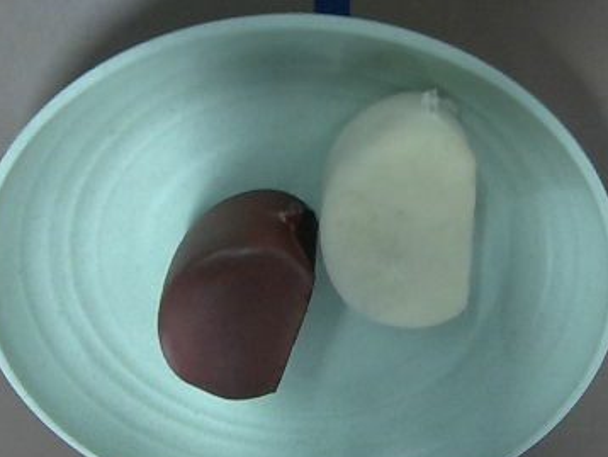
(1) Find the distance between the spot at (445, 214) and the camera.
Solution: 22.7cm
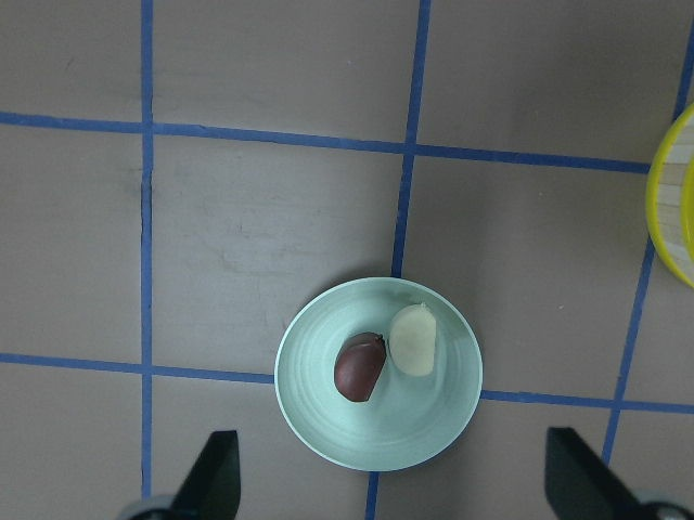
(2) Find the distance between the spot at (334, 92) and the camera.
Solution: 45.2cm
